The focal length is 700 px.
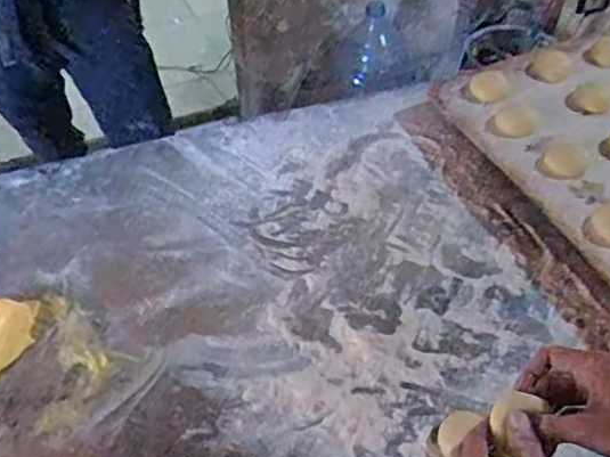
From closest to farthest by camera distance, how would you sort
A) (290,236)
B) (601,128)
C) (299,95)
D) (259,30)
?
(290,236) < (601,128) < (259,30) < (299,95)

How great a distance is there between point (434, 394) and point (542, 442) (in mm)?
157

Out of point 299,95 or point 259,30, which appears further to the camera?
point 299,95

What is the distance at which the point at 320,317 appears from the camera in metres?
0.730

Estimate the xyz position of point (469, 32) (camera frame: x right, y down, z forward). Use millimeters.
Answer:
(500, -597, 2118)

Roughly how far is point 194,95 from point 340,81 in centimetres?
53.6

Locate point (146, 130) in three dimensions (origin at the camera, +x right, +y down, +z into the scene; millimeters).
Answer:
(-354, -219, 1582)

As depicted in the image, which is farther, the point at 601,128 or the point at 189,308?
the point at 601,128

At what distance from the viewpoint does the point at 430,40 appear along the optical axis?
211.6 cm

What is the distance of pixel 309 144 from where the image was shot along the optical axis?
90.4 cm

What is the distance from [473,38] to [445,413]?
172.0cm

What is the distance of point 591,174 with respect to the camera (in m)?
0.830

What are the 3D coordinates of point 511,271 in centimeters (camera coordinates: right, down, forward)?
(23.6, 5.0, 78.8)

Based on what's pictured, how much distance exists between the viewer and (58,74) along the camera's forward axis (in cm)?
144.5

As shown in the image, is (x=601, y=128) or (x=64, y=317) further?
(x=601, y=128)

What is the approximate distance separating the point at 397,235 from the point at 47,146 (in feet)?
3.353

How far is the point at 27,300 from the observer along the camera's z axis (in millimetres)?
725

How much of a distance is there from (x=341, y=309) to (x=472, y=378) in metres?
0.152

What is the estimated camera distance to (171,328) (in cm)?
71.6

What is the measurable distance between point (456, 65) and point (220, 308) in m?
1.725

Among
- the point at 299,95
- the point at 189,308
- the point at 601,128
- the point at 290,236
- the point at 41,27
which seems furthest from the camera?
the point at 299,95

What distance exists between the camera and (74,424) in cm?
64.4

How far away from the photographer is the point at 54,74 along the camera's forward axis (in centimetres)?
144.2
